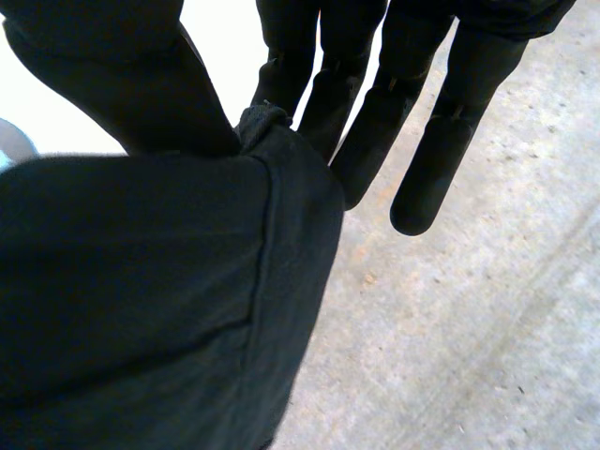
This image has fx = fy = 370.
the surface at x=586, y=200 camera range ... 24.6 inches
real distance the surface at x=500, y=213 to the surface at x=469, y=151 ... 6.3 inches
estimated depth of the surface at x=551, y=72 ... 29.7 inches
range the surface at x=551, y=72 to the surface at x=440, y=272 ... 18.8 inches
deeper of the surface at x=469, y=151 and the surface at x=515, y=270 ... the surface at x=469, y=151
viewer distance to the surface at x=440, y=272 ... 28.1 inches
